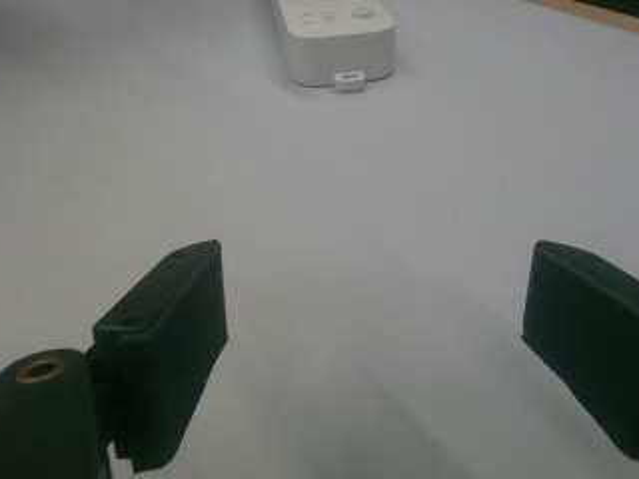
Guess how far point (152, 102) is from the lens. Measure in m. Estimated at 0.266 m.
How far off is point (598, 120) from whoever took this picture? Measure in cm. 24.2 cm from the camera.
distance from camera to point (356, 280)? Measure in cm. Looks like 16.8 cm.
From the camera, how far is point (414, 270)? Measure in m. It's 0.171 m away.
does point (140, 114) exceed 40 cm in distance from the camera No
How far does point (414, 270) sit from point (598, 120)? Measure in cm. They're about 16.1 cm apart.
